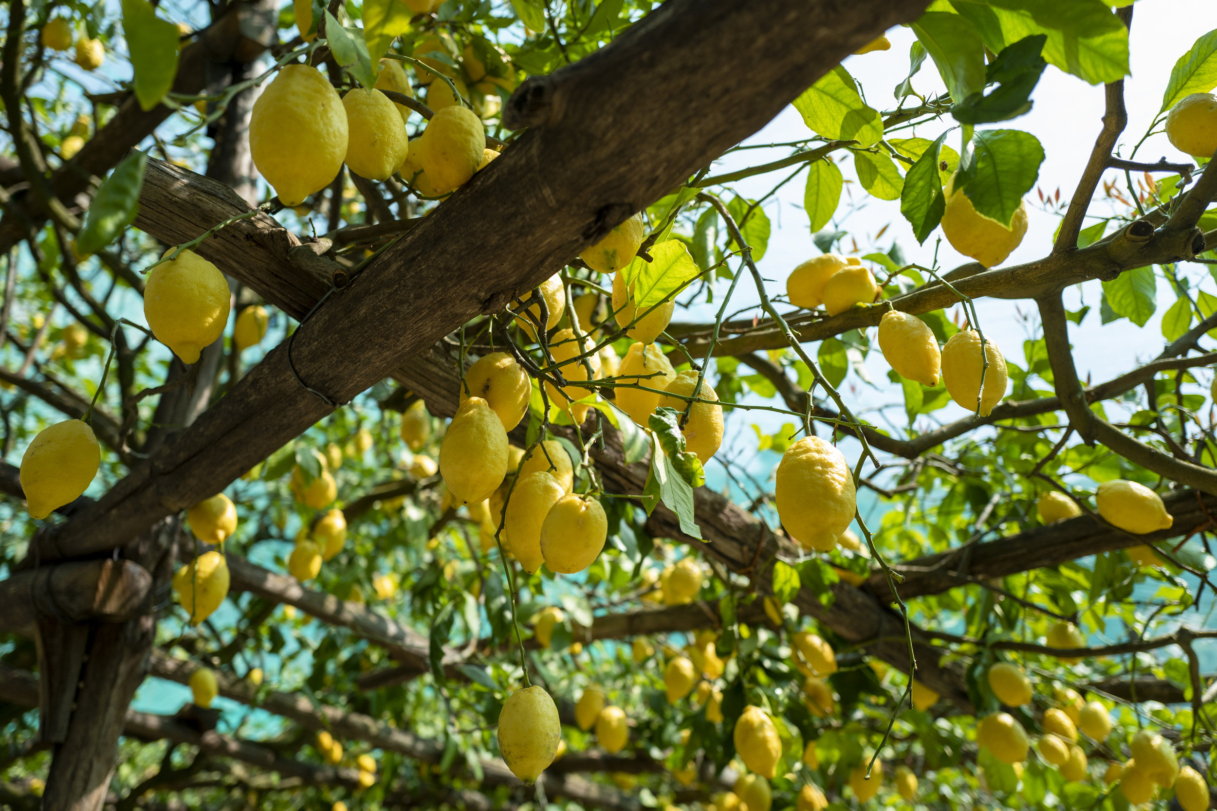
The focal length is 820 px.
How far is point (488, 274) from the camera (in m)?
0.61
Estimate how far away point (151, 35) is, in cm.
45.9
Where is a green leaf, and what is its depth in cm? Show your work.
Pixel: (924, 192)
Edges: (918, 241), (940, 135)
Size in pixels = sqrt((940 - 918)^2 + (241 - 135)^2) = 108 px
Physical size ≈ 9.1 cm
Distance = focal length * physical size / size in pixels = 820 * 9.1 / 108 = 69.1 cm
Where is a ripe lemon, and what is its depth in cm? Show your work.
Pixel: (298, 133)
Edges: (296, 205), (301, 64)
Size in pixels = sqrt((301 - 296)^2 + (205 - 64)^2) = 141 px
Physical size ≈ 9.7 cm
Distance = focal length * physical size / size in pixels = 820 * 9.7 / 141 = 56.4 cm
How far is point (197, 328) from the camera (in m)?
0.65
